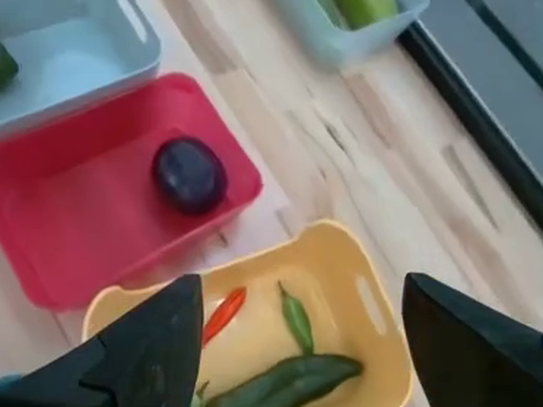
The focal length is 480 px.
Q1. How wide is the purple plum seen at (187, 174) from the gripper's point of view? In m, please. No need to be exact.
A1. ~0.06 m

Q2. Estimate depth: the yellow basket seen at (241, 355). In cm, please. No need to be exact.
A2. ~38 cm

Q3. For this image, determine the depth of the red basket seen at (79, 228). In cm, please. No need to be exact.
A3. ~39 cm

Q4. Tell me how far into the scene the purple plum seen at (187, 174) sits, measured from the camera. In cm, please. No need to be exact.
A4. ~37 cm

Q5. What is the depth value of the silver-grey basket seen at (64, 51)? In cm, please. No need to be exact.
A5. ~44 cm

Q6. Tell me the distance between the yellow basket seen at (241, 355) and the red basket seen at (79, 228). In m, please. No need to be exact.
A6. ~0.17 m

